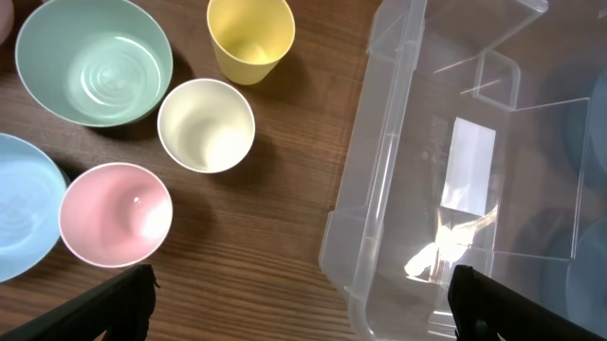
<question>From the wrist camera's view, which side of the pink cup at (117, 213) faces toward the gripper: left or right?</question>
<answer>right</answer>
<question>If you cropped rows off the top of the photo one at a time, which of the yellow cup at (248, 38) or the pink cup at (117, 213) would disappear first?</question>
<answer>the yellow cup</answer>
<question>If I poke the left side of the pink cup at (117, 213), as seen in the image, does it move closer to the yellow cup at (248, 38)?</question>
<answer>yes</answer>
